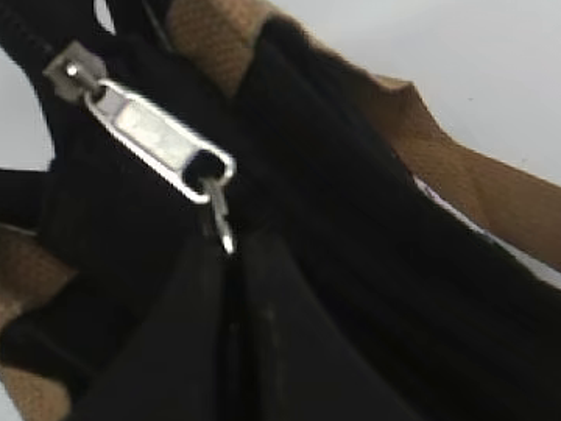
**Question:** Please report the distance between the lens and the point at column 479, row 128. In centimetres, please. Leave out the unit.
**Answer:** 34.3

**Question:** Which would the camera see as farther away: the point at column 508, row 144 or the point at column 208, row 398?
**Answer:** point at column 508, row 144

**Question:** depth from camera for the point at column 222, row 304
In centimetres, please. Leave out the unit.
**Answer:** 9.9

**Question:** What's the spatial distance between the point at column 120, row 420 and the point at column 208, row 398 in centimetres? Leave out the unit.
**Answer:** 0.9

